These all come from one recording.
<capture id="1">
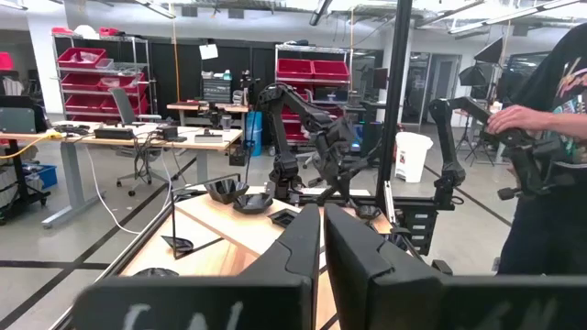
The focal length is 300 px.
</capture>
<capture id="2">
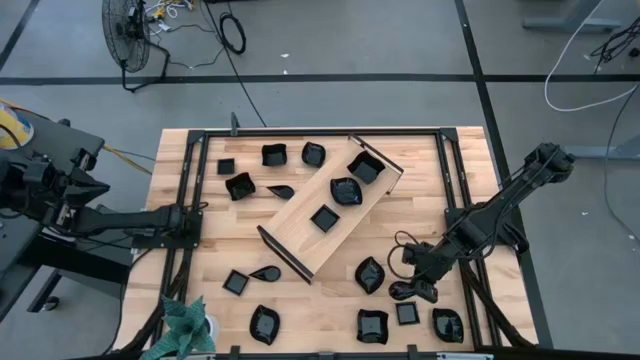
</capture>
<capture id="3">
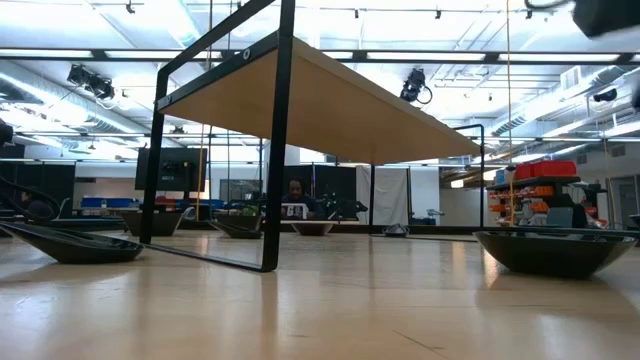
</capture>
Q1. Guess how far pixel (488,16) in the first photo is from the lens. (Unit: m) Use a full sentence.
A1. Pixel (488,16) in the first photo has a depth from the camera of 4.64 m.

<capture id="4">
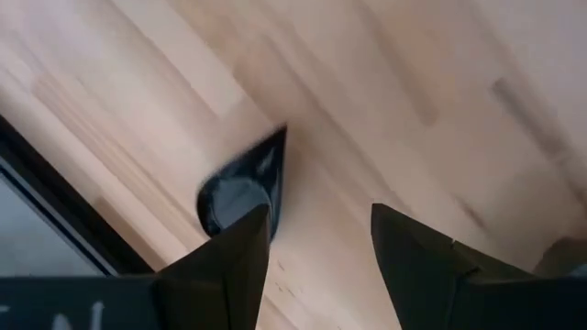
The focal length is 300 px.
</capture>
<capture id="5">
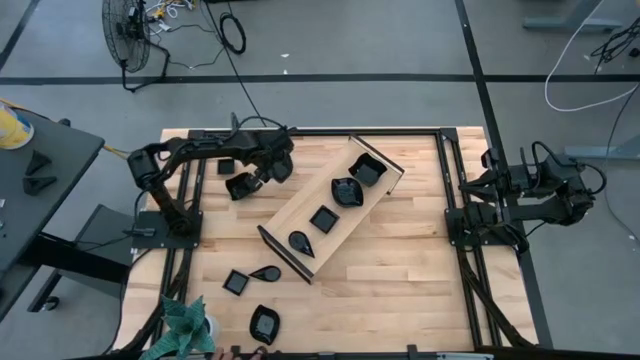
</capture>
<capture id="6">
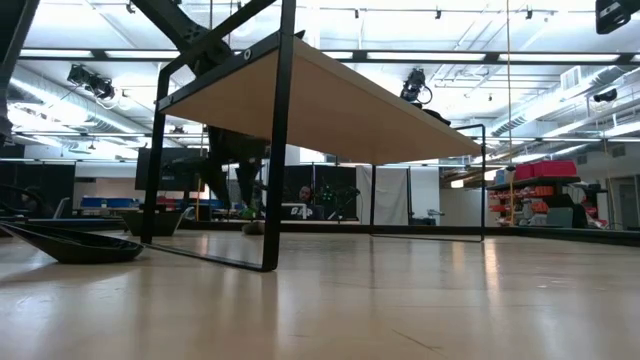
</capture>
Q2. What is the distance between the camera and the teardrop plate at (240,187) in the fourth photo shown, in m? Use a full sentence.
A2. The teardrop plate at (240,187) in the fourth photo shown has a depth from the camera of 0.16 m.

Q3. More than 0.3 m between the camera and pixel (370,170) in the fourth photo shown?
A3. No

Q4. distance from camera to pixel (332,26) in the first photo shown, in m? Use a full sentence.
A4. The depth of pixel (332,26) in the first photo shown is 4.73 m.

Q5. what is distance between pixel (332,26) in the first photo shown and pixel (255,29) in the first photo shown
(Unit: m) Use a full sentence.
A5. The distance from pixel (332,26) in the first photo shown to pixel (255,29) in the first photo shown is 1.23 m.

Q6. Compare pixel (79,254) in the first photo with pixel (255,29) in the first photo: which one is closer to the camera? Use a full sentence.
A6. In the depth comparison of pixel (79,254) in the first photo and pixel (255,29) in the first photo, the closer one is pixel (79,254) in the first photo.

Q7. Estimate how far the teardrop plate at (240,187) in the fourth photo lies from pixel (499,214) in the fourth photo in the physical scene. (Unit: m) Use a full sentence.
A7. The real-world distance between pixel (499,214) in the fourth photo and the teardrop plate at (240,187) in the fourth photo is approximately 0.13 m.

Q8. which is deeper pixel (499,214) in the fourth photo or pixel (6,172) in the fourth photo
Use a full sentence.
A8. Depth comparison of pixel (499,214) in the fourth photo and pixel (6,172) in the fourth photo: the farther is pixel (6,172) in the fourth photo.

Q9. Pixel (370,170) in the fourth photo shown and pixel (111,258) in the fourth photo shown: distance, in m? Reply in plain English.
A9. Straight-line distance, pixel (370,170) in the fourth photo shown to pixel (111,258) in the fourth photo shown: 0.19 m.

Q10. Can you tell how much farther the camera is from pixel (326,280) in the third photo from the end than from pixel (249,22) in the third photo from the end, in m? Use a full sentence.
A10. The depth offset of pixel (326,280) in the third photo from the end relative to pixel (249,22) in the third photo from the end is 0.04 m.

